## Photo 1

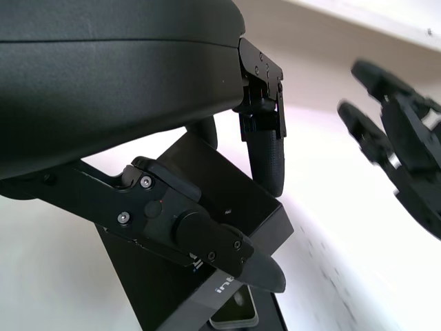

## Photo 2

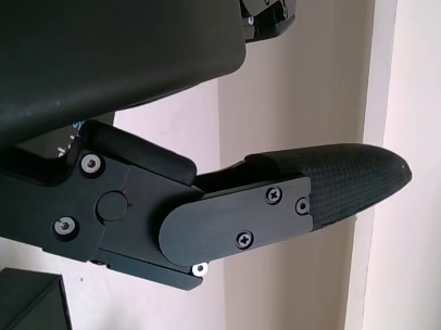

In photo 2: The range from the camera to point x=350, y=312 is 0.293 m.
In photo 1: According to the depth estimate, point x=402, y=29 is 0.215 m from the camera.
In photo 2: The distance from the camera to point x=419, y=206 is 0.271 m.
